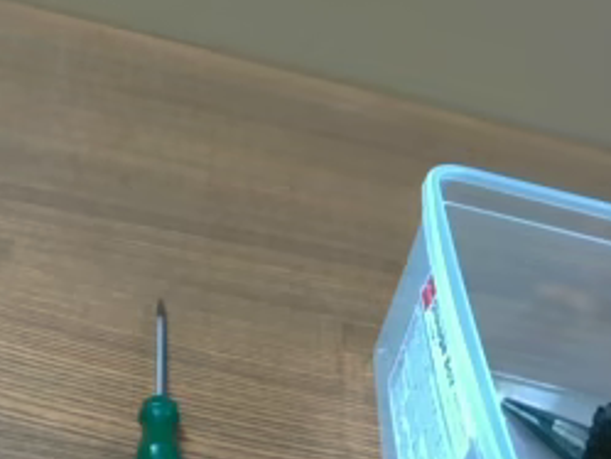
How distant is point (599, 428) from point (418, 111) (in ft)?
1.748

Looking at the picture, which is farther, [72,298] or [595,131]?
[595,131]

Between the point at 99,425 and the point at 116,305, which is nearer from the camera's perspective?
the point at 99,425

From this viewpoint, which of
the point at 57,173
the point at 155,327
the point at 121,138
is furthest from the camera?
the point at 121,138

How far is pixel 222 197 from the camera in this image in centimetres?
44.6

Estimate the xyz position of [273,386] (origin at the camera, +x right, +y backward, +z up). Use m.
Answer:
(-0.015, -0.346, -0.066)

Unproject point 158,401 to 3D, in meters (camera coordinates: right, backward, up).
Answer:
(-0.056, -0.303, -0.064)

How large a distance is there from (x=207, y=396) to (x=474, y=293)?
12.6 centimetres

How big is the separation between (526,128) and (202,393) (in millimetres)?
413

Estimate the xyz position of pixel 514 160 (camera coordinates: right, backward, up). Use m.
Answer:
(0.149, -0.598, 0.051)

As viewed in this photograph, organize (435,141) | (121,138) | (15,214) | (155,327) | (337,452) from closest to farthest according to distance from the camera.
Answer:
1. (337,452)
2. (155,327)
3. (15,214)
4. (121,138)
5. (435,141)

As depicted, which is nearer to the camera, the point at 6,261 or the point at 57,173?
the point at 6,261

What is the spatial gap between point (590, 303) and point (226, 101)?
0.274 meters

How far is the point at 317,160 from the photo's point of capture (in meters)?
0.511

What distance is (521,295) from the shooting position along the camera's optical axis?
36.7 centimetres

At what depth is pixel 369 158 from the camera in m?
0.535

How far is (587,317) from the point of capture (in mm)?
375

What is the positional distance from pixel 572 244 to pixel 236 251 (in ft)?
0.521

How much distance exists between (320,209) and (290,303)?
0.090m

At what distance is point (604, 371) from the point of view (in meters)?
0.391

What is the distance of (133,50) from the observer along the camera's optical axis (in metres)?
0.562

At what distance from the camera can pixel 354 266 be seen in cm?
43.2

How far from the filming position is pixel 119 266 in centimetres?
37.4
